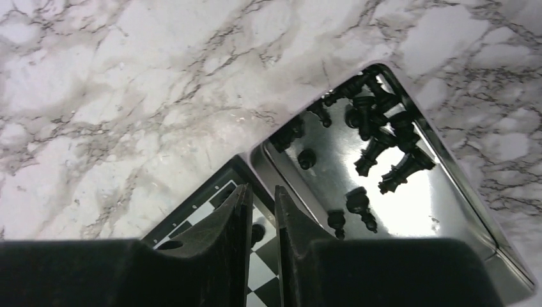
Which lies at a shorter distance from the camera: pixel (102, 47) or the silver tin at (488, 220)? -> silver tin at (488, 220)
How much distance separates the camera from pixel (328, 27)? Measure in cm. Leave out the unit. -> 21.3
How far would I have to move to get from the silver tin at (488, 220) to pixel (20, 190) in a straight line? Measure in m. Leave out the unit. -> 0.490
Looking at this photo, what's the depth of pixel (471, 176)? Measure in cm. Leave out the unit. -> 21.7
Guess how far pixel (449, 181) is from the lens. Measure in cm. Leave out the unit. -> 21.9
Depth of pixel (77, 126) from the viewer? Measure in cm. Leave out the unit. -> 28.8
